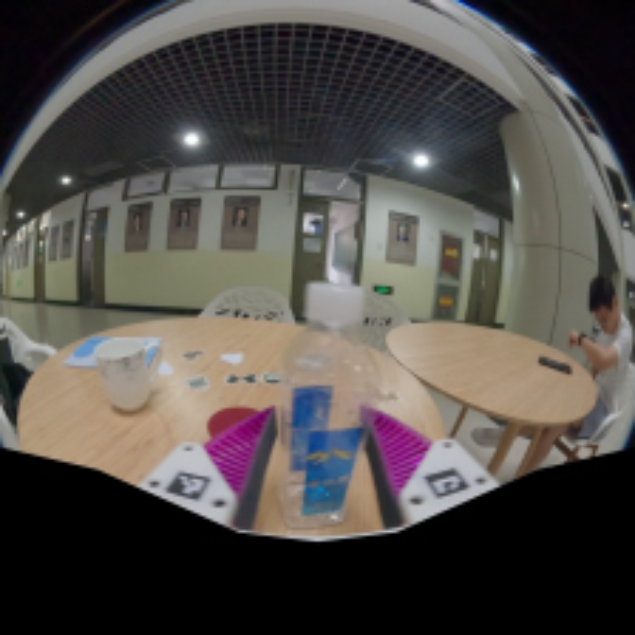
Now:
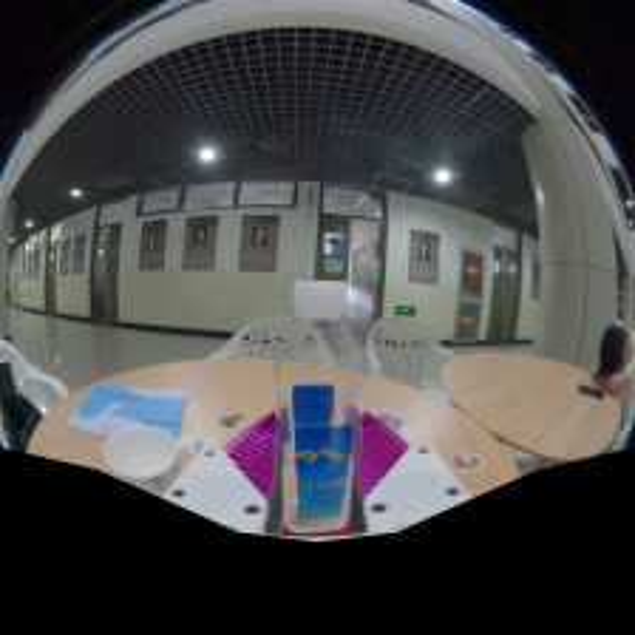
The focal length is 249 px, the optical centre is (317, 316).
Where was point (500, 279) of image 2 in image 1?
[480, 263]
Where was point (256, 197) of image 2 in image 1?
[238, 179]
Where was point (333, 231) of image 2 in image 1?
[312, 211]
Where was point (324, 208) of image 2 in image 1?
[304, 189]
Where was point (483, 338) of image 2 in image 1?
[461, 319]
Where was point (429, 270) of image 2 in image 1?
[407, 251]
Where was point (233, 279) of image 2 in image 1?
[215, 258]
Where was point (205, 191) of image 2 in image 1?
[189, 174]
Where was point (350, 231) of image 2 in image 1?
[328, 211]
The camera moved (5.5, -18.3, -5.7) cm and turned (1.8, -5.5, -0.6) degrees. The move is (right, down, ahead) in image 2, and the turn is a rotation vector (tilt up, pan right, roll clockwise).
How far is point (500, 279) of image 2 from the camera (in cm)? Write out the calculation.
Same point in image 1: (480, 263)
Lens distortion: too large to triangulate
Depth by eye ≈ 426.7 cm
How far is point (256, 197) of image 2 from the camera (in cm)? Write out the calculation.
Same point in image 1: (238, 179)
Lens distortion: too large to triangulate
Depth by eye ≈ 374.6 cm
